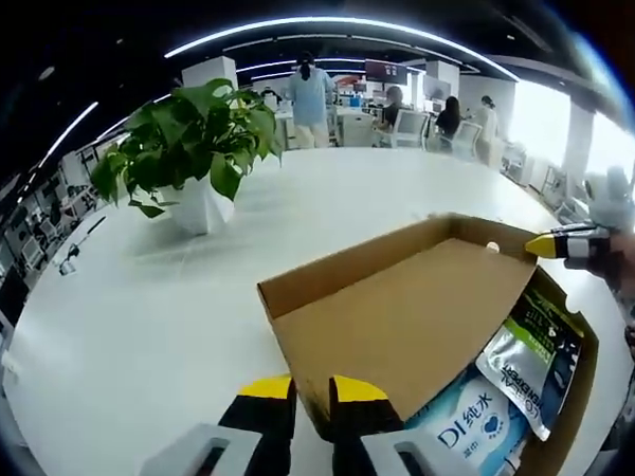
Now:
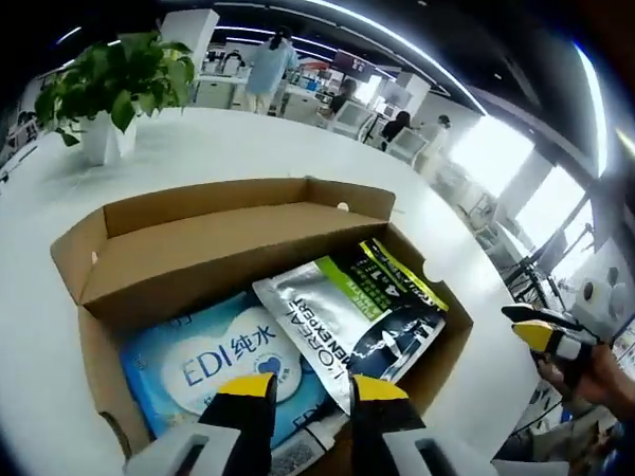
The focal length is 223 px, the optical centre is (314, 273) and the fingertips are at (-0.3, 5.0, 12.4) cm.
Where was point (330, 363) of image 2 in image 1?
[531, 408]
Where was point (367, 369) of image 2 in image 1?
[549, 406]
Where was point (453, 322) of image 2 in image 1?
[587, 345]
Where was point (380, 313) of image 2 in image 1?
[551, 357]
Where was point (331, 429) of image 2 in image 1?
[518, 453]
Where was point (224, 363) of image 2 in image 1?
[460, 433]
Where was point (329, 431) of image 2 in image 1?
[517, 455]
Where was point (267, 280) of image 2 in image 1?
[482, 355]
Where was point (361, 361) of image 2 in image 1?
[546, 400]
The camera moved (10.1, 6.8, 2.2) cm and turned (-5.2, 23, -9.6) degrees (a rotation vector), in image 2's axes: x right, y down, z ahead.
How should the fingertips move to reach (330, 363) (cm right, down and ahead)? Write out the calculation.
In image 1: (531, 408)
Lens distortion: too large to triangulate
Depth: about 13.9 cm
Right of the camera: about 1.1 cm
Down from the camera: about 6.0 cm
From the fingertips = (right, down, depth) - fingertips = (1.1, 6.0, 13.9) - (-0.3, 5.0, 12.4) = (1.4, 1.0, 1.5) cm
Is that point where the fingertips would close? maybe
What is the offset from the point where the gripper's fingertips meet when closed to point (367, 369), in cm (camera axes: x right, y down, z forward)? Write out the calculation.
In image 1: (549, 406)
Lens distortion: too large to triangulate
Depth: about 14.2 cm
Right of the camera: about 3.7 cm
Down from the camera: about 6.7 cm
From the fingertips = (right, down, depth) - fingertips = (3.7, 6.7, 14.2) - (-0.3, 5.0, 12.4) = (4.0, 1.7, 1.8) cm
Is that point where the fingertips would close? no
